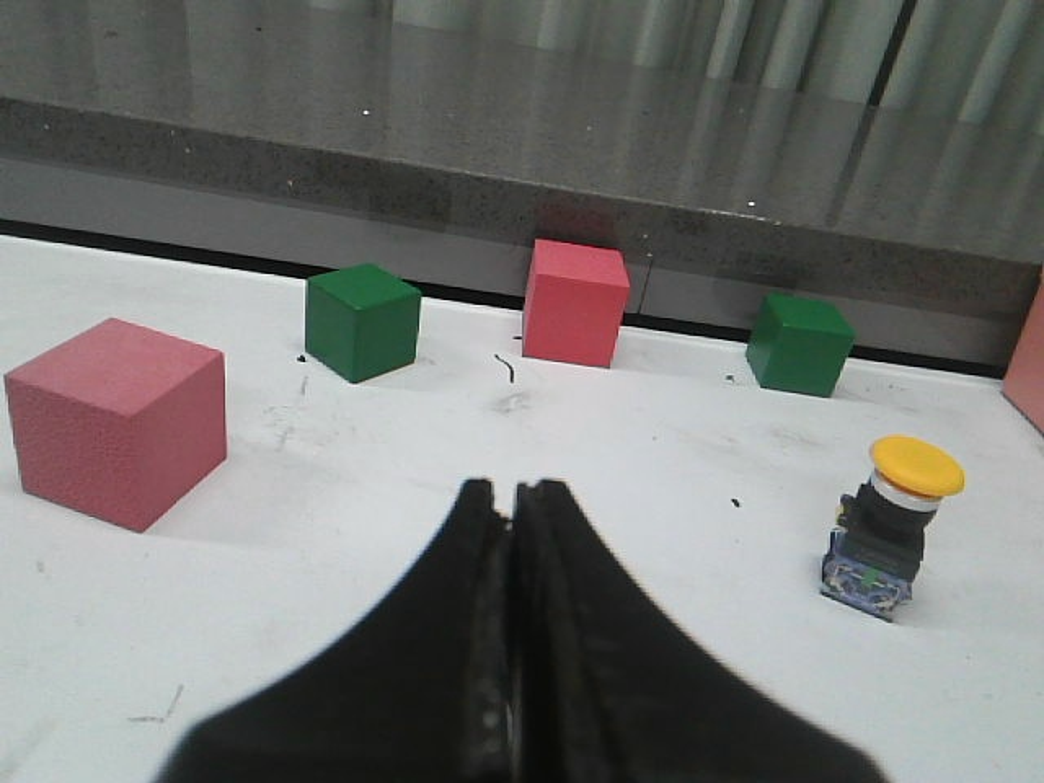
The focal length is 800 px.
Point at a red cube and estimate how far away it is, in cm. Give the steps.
Location: (118, 411)
Opposite edges: (85, 513), (143, 328)
Span in pixels = √((143 - 85)² + (513 - 328)²) = 194 px
Physical span ≈ 8.2 cm
Distance from the camera = focal length × physical span / span in pixels = 800 × 8.2 / 194 = 33.8 cm
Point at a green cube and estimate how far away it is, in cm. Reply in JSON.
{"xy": [361, 310], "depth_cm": 44.1}
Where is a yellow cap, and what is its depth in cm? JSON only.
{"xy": [911, 464], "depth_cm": 33.8}
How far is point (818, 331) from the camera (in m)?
0.515
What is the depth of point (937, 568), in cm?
40.0
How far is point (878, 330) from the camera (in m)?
0.595
